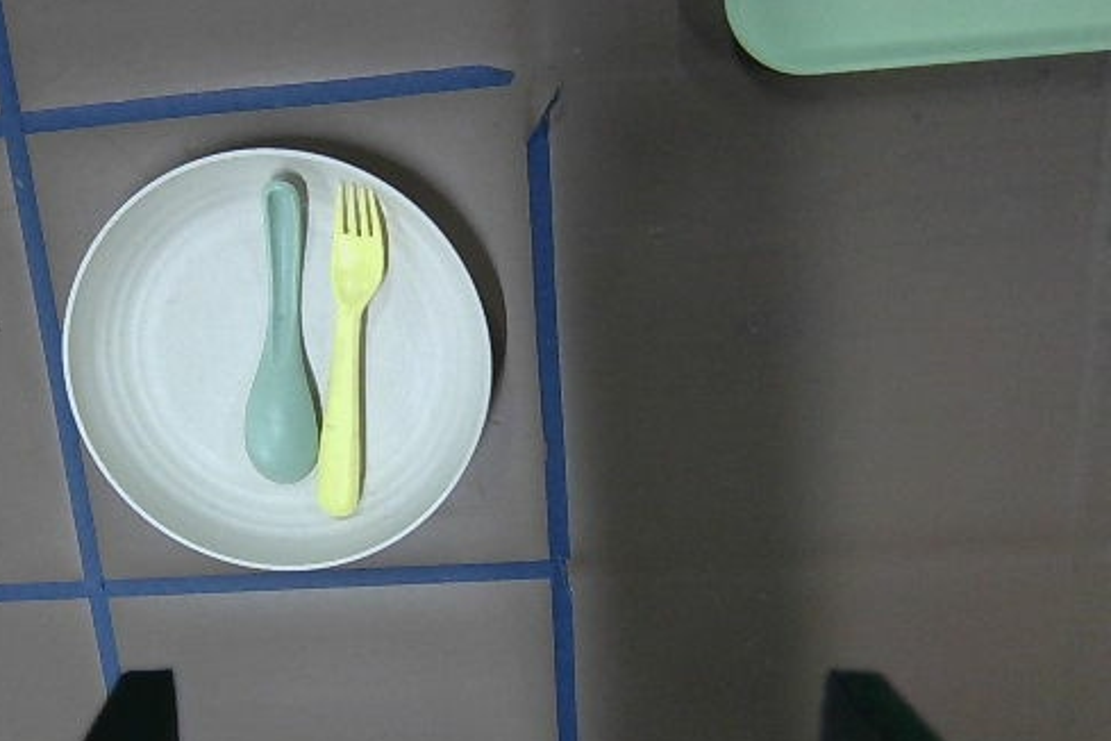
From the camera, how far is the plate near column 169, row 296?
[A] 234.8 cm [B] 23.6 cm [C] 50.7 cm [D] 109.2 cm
C
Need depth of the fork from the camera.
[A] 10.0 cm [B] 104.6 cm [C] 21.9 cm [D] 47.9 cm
D
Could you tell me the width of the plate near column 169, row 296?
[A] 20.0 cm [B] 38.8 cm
A
